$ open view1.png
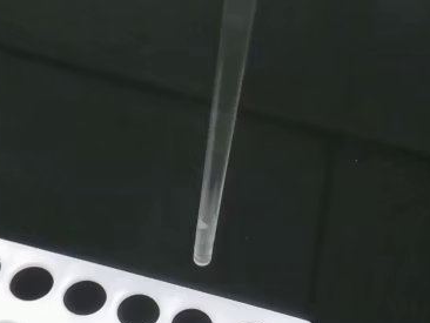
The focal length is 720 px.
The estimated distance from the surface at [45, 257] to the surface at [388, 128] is 0.344 meters.
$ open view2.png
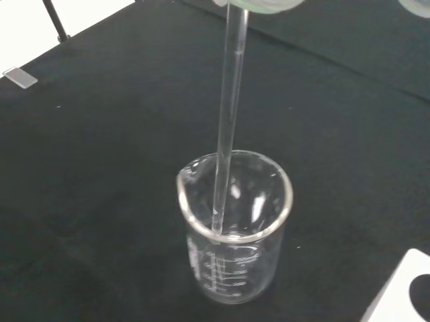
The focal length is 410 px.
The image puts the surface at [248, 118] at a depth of 0.433 meters.
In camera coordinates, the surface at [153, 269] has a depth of 0.323 meters.
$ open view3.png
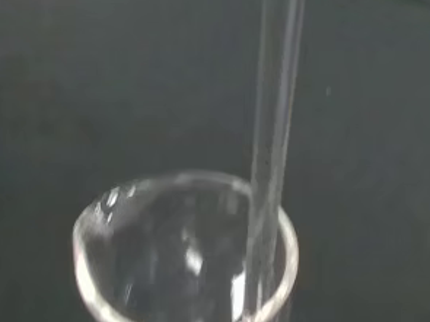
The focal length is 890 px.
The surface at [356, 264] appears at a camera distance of 0.390 meters.
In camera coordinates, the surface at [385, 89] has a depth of 0.470 meters.
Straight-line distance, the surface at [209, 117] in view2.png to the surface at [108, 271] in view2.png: 0.192 meters.
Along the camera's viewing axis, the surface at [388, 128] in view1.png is 0.625 meters out.
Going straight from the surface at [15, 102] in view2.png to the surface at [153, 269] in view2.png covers 0.267 meters.
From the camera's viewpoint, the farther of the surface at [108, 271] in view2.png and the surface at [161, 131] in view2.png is the surface at [161, 131] in view2.png.
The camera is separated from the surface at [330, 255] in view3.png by 0.394 meters.
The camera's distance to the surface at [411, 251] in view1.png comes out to 0.536 meters.
